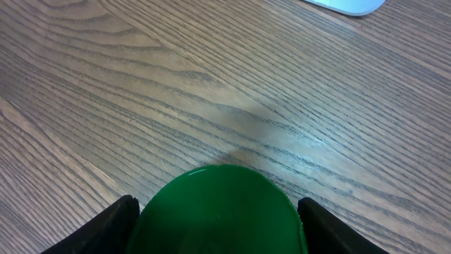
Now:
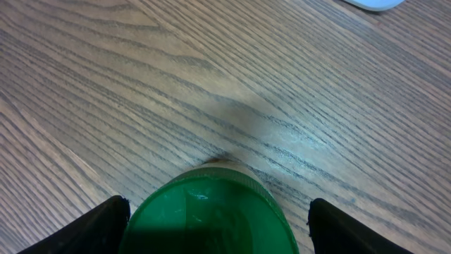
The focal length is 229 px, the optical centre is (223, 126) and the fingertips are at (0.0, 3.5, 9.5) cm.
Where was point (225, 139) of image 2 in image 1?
[228, 143]
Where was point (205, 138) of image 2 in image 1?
[210, 144]
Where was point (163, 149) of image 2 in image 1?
[173, 156]
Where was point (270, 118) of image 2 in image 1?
[268, 121]
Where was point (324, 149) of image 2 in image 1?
[320, 146]
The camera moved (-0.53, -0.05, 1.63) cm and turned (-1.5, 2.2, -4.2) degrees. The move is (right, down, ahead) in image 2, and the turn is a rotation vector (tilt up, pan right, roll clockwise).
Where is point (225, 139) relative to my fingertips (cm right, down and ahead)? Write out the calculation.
In image 1: (228, 143)
Lens distortion: small
Without the rotation = (228, 143) rotated by (1.5, -2.2, 4.2) degrees = (218, 137)
Shift in x = 218 − 225 = -7 px, too small to triangulate
Depth by eye ≈ 16.8 cm
Right of the camera = (x − centre x) × depth / focal length = (225 − 223) × 16.8 / 229 = 0.1 cm
Down from the camera = (y − centre y) × depth / focal length = (139 − 126) × 16.8 / 229 = 1.0 cm
Offset = (right, down, depth) − fingertips = (0.1, 1.0, 16.8) − (0.0, 3.5, 9.5) = (0.1, -2.5, 7.3) cm
Is that point where the fingertips would close? no
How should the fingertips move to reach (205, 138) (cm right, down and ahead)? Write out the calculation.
In image 1: (210, 144)
Lens distortion: small
Without the rotation = (210, 144) rotated by (1.5, -2.2, 4.2) degrees = (200, 137)
Shift in x = 200 − 205 = -5 px, too small to triangulate
Depth by eye ≈ 16.9 cm
Right of the camera = (x − centre x) × depth / focal length = (205 − 223) × 16.9 / 229 = -1.3 cm
Down from the camera = (y − centre y) × depth / focal length = (138 − 126) × 16.9 / 229 = 0.9 cm
Offset = (right, down, depth) − fingertips = (-1.3, 0.9, 16.9) − (0.0, 3.5, 9.5) = (-1.3, -2.6, 7.4) cm
Is that point where the fingertips would close? no
